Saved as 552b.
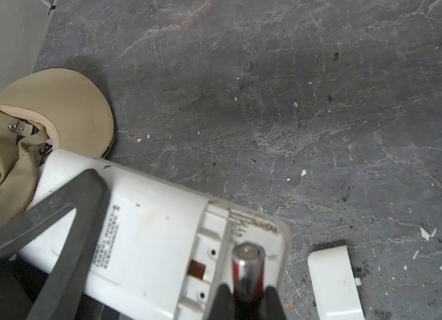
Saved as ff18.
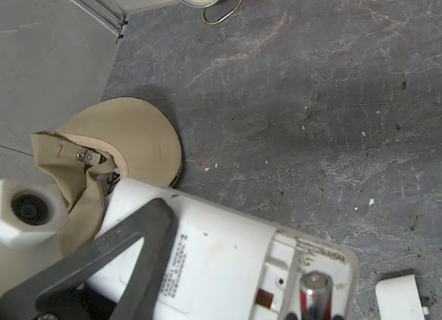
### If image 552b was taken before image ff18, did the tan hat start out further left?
Yes.

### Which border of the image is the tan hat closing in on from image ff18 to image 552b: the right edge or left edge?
Left edge.

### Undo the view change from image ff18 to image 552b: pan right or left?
Left.

